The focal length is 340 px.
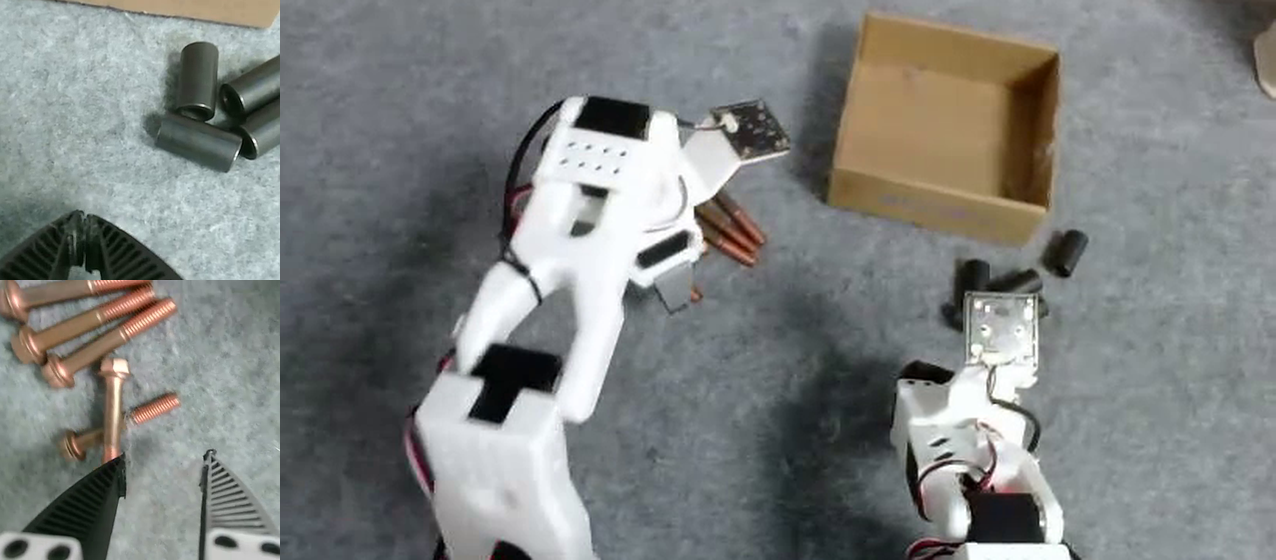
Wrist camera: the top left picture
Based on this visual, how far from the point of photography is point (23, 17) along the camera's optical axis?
0.181m

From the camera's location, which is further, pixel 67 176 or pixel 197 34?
pixel 197 34

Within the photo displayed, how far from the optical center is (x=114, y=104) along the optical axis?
0.162 meters

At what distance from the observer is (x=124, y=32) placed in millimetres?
179

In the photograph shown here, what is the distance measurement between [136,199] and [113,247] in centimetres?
4.0

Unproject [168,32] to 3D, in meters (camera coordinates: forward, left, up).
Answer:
(0.182, -0.014, 0.056)

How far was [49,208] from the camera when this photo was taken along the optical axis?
0.140m

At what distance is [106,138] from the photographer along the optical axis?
0.155 metres

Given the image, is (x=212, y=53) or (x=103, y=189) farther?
(x=212, y=53)

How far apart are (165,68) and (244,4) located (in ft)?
0.179

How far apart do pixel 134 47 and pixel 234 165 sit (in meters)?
0.076

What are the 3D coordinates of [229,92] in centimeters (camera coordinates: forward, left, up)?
(17.2, -4.3, 2.3)

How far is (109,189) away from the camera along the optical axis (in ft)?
0.475

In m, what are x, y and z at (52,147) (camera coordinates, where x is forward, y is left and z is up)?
(0.151, 0.039, -0.003)

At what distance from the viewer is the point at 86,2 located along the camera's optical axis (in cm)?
18.7

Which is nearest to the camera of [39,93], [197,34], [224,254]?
[224,254]

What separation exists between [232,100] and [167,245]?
7.9 centimetres

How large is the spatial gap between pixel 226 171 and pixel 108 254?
2.80 inches

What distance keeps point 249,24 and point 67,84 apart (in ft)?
0.342

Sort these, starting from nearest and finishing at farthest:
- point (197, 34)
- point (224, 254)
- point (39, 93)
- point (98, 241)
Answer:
point (98, 241) < point (224, 254) < point (39, 93) < point (197, 34)

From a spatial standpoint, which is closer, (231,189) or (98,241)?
(98,241)

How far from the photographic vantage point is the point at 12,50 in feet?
0.563

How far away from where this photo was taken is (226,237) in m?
0.144
